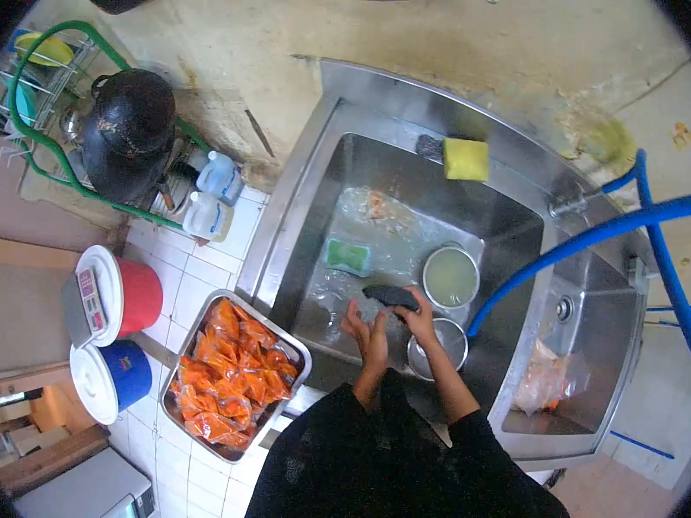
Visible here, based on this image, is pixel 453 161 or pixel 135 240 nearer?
pixel 453 161

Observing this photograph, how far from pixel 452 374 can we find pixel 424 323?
0.402 feet

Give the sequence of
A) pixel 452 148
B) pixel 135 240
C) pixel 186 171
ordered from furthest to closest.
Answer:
1. pixel 135 240
2. pixel 186 171
3. pixel 452 148

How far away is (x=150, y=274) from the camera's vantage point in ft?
4.350

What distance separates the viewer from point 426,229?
78.2 centimetres

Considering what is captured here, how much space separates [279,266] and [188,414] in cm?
34.8

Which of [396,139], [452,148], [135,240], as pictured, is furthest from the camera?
[135,240]

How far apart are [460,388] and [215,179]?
118.4 centimetres

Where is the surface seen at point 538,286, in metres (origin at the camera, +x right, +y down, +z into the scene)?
(0.422, 0.056, 0.466)

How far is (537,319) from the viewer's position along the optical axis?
1.519 ft

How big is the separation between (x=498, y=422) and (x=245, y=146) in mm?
1304

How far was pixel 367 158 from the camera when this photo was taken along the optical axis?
77.4 cm

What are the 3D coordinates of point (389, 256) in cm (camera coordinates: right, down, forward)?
(13.0, -0.9, 77.9)

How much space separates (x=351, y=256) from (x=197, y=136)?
89.0cm

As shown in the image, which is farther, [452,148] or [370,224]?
[370,224]

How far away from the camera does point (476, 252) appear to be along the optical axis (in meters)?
0.783

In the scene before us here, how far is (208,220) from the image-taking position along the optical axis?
42.51 inches

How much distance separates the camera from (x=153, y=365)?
3.992ft

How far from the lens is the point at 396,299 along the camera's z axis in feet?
1.815

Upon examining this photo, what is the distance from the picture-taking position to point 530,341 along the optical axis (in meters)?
0.454

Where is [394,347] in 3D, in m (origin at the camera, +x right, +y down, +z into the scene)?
(0.132, 0.236, 0.678)

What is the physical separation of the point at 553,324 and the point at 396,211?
0.731 meters
